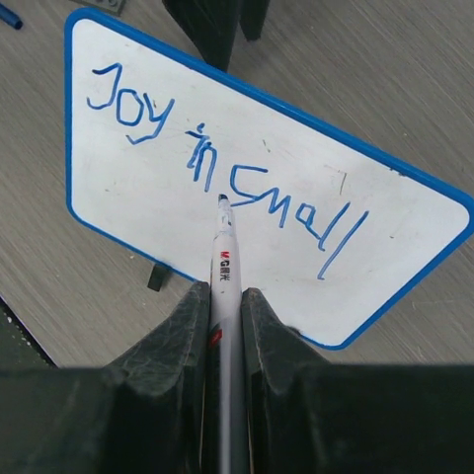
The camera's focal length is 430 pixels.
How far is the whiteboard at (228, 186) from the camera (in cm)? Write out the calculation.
Physical size ≈ 29.9 cm
Edges: (65, 103), (417, 282)
Size in pixels = sqrt((417 - 65)^2 + (282 - 103)^2) = 395 px
Depth = focal length * physical size / size in pixels = 430 * 29.9 / 395 = 32.5 cm
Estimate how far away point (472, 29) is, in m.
0.469
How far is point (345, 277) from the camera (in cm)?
34.3
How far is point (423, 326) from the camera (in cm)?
44.5
